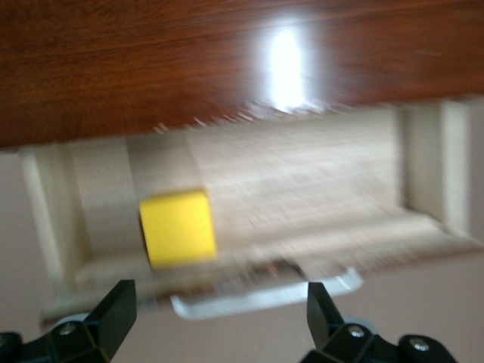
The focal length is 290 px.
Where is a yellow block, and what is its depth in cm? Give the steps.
Pixel: (175, 218)
Opposite edges: (144, 234), (212, 222)
Size in pixels = sqrt((212 - 144)^2 + (234 - 222)^2) = 69 px
Actual size ≈ 5.3 cm
Depth = focal length * actual size / size in pixels = 290 * 5.3 / 69 = 22.3 cm
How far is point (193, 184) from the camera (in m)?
0.26
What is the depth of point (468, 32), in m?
0.18
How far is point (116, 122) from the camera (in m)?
0.17
